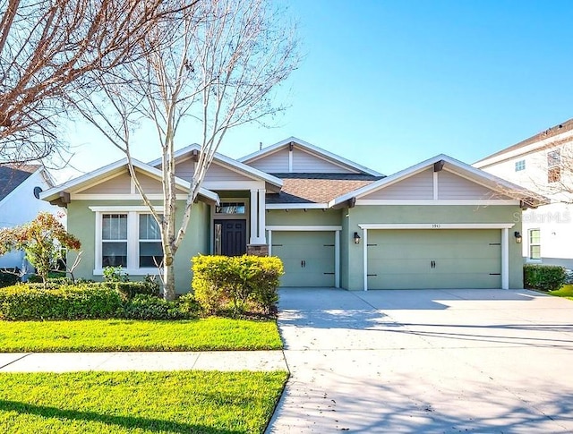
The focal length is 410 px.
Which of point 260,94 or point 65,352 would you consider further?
point 260,94

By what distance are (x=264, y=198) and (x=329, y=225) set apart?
2643 millimetres

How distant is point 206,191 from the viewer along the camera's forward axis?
11438 millimetres

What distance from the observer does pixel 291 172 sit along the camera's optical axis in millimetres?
17828

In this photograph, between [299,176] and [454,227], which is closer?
[454,227]

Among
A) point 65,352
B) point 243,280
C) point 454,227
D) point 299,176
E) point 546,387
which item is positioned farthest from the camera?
point 299,176

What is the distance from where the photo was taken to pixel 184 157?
1340 centimetres

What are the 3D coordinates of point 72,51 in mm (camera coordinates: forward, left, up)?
(3441, 1788, 1387)

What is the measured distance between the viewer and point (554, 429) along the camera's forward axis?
3844 mm

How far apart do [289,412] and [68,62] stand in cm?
381

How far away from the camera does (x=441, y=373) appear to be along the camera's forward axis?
17.5 feet

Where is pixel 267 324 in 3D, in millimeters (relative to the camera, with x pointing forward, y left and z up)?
(8047, 377, -2103)

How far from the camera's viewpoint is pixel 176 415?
12.9 feet

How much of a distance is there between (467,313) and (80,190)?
10.6 meters

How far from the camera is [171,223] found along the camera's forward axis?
385 inches

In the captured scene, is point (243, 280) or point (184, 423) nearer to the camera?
point (184, 423)

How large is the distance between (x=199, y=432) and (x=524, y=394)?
3615 millimetres

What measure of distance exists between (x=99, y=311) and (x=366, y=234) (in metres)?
8.06

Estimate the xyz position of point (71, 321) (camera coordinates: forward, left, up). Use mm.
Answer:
(8367, 4383, -2132)

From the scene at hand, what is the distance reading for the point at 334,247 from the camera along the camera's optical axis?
14234mm

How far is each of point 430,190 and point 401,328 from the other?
676 centimetres

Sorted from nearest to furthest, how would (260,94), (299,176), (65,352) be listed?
(65,352) < (260,94) < (299,176)

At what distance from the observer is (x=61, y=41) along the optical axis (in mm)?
3340
